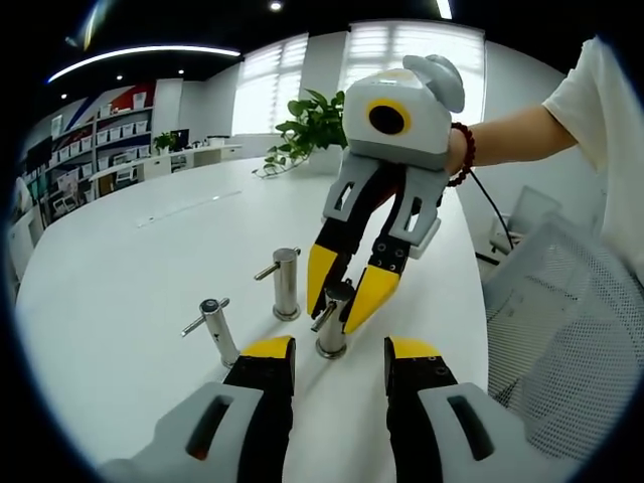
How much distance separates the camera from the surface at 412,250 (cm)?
13.0

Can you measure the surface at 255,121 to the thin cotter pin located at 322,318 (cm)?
392.8

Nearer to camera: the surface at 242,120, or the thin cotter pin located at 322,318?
thin cotter pin located at 322,318

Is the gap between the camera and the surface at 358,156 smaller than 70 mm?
no

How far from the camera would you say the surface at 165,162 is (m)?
1.898

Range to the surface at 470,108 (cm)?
154.9

